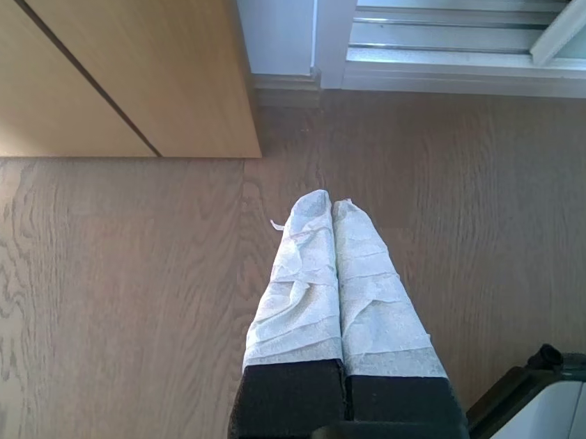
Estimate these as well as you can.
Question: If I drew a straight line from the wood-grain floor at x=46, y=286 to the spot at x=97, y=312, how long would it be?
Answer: It comes to 9.4 centimetres.

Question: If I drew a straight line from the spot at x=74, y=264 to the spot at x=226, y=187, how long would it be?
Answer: It comes to 26.8 centimetres.

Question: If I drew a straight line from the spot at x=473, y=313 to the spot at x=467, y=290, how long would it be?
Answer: It comes to 3.6 centimetres.

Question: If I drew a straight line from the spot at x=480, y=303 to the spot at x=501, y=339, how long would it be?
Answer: It comes to 6.1 centimetres.

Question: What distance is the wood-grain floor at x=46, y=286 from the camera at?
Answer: Roughly 70.4 centimetres.

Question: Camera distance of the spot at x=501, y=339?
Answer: Its depth is about 70.3 centimetres.

